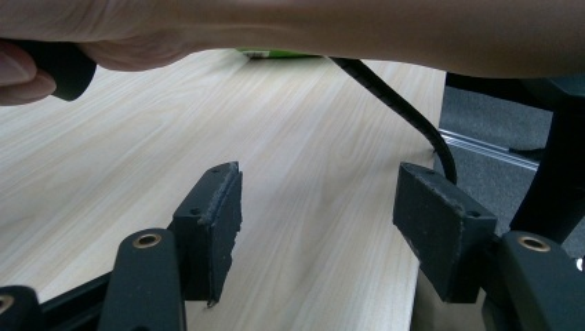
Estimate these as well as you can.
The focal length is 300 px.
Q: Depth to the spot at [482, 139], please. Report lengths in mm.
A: The depth is 1307 millimeters.
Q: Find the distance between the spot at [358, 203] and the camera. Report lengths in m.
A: 0.218 meters from the camera.
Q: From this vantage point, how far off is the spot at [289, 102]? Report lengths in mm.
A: Maybe 302 millimeters.
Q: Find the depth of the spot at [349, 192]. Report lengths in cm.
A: 22.5 centimeters.
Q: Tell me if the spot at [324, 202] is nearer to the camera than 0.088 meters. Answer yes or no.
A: no
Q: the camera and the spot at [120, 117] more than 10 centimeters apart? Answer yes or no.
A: yes
